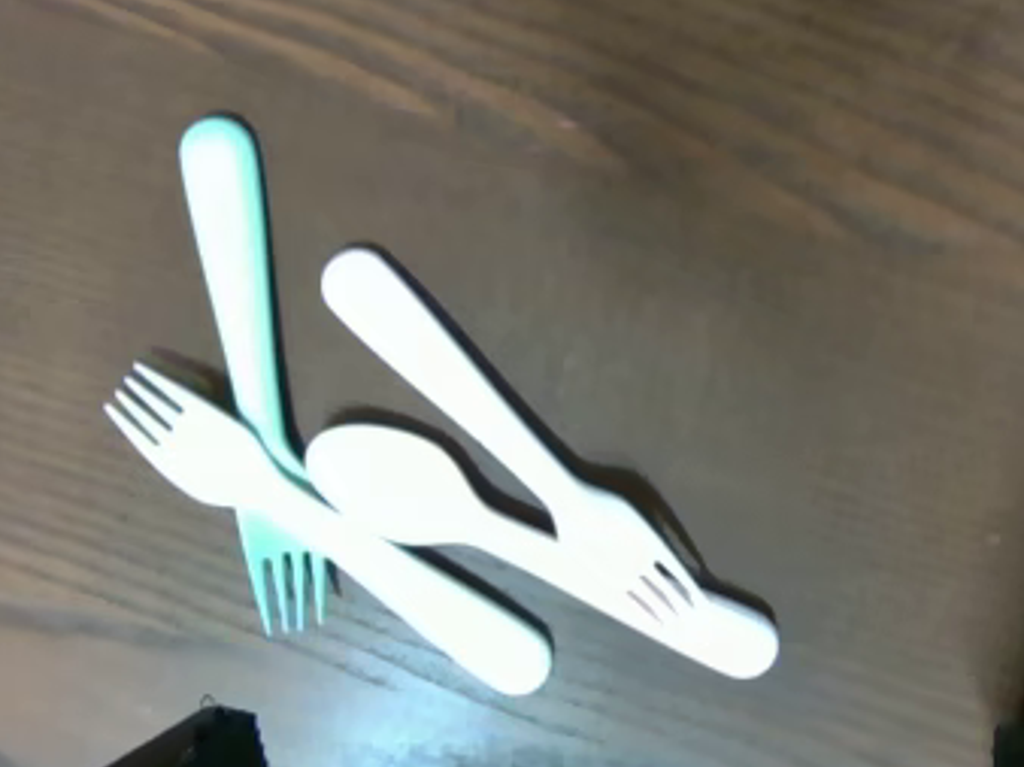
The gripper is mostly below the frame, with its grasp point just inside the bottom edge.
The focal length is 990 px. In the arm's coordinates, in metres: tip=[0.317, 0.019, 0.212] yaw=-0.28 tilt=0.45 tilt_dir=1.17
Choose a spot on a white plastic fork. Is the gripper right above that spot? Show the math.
White plastic fork: at (607, 538)
Where the gripper would land: (578, 519)
Offset right in the picture: about 0.009 m
Offset up in the picture: about -0.006 m
Picture right, in the arm's axes = (cos(yaw), sin(yaw)) = (cos(-0.28), sin(-0.28)) = (0.961, -0.276)
Picture up, in the arm's axes = (-sin(yaw), cos(yaw)) = (0.276, 0.961)
Move = offset right * picture right + offset up * picture up = 0.009 * (0.961, -0.276) + (-0.006) * (0.276, 0.961) = (0.007, -0.008) m
Goal = tip + move = (0.317, 0.019) + (0.007, -0.008) = (0.324, 0.011) m
Length of the move = sqrt(0.007^2 + (-0.008)^2) = 0.011 m
Lined up (within 0.02 m)? 0.011 < 0.02, so yes
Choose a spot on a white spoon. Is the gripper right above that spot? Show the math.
White spoon: at (386, 474)
Where the gripper would land: (578, 519)
Offset right in the picture: about -0.060 m
Offset up in the picture: about 0.013 m
Picture right, in the arm's axes = (cos(yaw), sin(yaw)) = (cos(-0.28), sin(-0.28)) = (0.961, -0.276)
Picture up, in the arm's axes = (-sin(yaw), cos(yaw)) = (0.276, 0.961)
Move = offset right * picture right + offset up * picture up = -0.060 * (0.961, -0.276) + 0.013 * (0.276, 0.961) = (-0.054, 0.029) m
Goal = tip + move = (0.317, 0.019) + (-0.054, 0.029) = (0.263, 0.048) m
Length of the move = sqrt((-0.054)^2 + 0.029^2) = 0.061 m
Lined up (within 0.02 m)? 0.061 >= 0.02, so no
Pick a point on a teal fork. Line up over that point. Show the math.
Teal fork: at (219, 144)
Where the gripper would land: (578, 519)
Offset right in the picture: about -0.112 m
Offset up in the picture: about 0.115 m
Picture right, in the arm's axes = (cos(yaw), sin(yaw)) = (cos(-0.28), sin(-0.28)) = (0.961, -0.276)
Picture up, in the arm's axes = (-sin(yaw), cos(yaw)) = (0.276, 0.961)
Move = offset right * picture right + offset up * picture up = -0.112 * (0.961, -0.276) + 0.115 * (0.276, 0.961) = (-0.076, 0.141) m
Goal = tip + move = (0.317, 0.019) + (-0.076, 0.141) = (0.241, 0.160) m
Length of the move = sqrt((-0.076)^2 + 0.141^2) = 0.160 m
Already lined up (within 0.02 m)? 0.160 >= 0.02, so no
